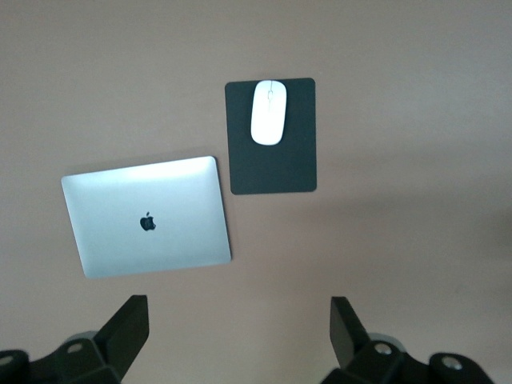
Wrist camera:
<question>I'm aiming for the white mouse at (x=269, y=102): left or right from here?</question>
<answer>right</answer>
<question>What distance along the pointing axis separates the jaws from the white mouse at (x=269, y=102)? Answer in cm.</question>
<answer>40.4 centimeters</answer>
